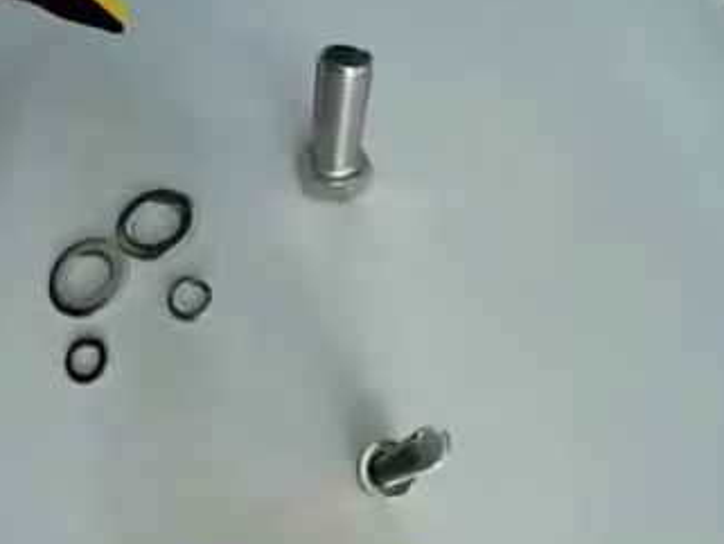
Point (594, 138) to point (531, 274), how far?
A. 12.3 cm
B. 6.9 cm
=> A.
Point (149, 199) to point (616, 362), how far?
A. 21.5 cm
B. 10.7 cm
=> A.
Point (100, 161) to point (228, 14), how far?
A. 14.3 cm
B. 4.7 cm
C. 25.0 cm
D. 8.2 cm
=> A.
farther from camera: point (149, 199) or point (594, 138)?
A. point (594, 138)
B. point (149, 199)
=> A.
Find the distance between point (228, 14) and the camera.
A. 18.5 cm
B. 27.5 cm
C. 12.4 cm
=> B.
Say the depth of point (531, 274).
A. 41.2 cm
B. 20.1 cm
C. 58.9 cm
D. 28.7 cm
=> B.
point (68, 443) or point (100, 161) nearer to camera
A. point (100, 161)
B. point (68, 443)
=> B.
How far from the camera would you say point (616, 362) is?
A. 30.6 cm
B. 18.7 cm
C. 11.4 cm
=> B.
